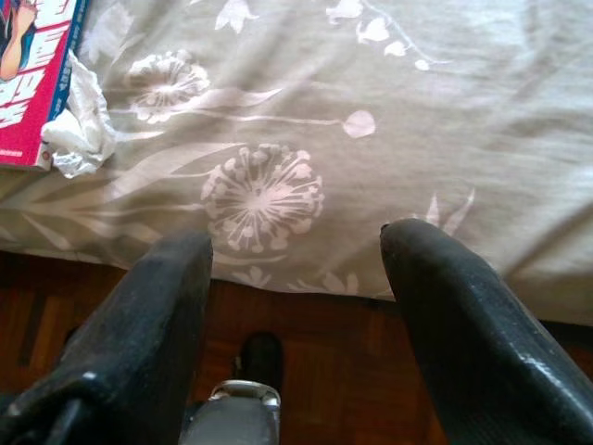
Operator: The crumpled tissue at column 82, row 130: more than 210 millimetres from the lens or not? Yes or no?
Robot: Yes
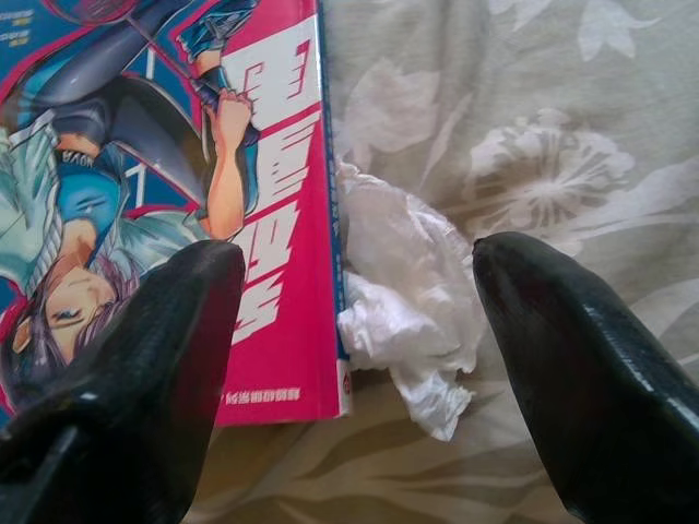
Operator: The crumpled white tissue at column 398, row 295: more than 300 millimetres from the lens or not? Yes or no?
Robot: No
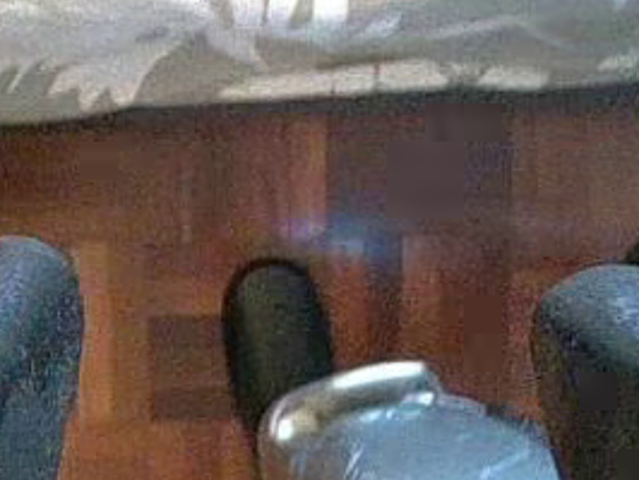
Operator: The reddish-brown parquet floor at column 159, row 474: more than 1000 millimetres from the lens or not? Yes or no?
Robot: No
